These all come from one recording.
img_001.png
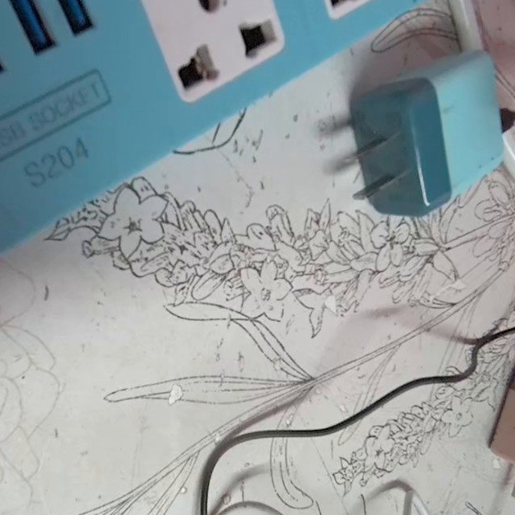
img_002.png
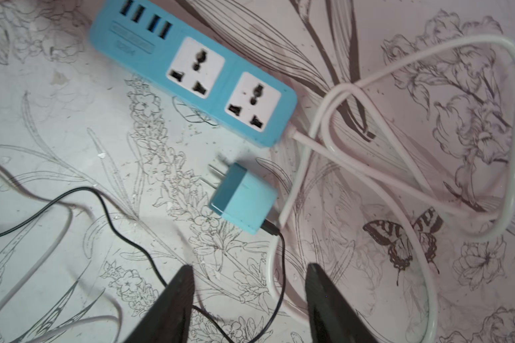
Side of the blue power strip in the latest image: left.
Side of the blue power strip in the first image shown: left.
